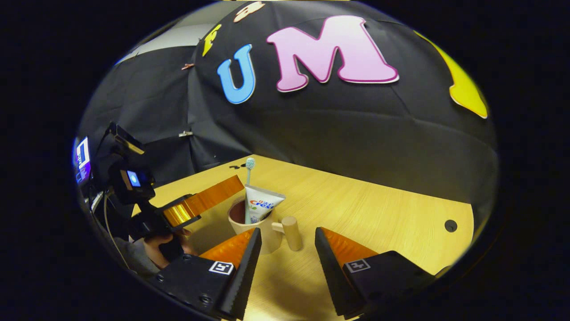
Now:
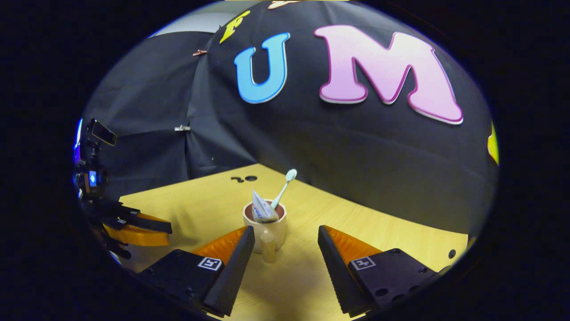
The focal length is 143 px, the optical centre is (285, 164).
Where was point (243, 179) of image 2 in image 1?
[239, 166]
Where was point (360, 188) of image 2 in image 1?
[329, 158]
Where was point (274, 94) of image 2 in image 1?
[250, 94]
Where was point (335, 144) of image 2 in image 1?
[299, 124]
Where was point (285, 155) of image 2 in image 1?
[272, 143]
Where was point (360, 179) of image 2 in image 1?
[326, 150]
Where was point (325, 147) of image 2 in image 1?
[293, 128]
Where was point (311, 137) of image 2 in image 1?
[282, 123]
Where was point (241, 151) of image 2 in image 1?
[238, 146]
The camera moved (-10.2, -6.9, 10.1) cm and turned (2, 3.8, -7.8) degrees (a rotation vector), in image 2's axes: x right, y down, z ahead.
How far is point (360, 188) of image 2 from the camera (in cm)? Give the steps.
Same point in image 1: (329, 158)
Lens distortion: too large to triangulate
Depth ~ 37.8 cm
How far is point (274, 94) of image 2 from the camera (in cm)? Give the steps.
Same point in image 1: (250, 94)
Lens distortion: too large to triangulate
Depth ~ 43.0 cm
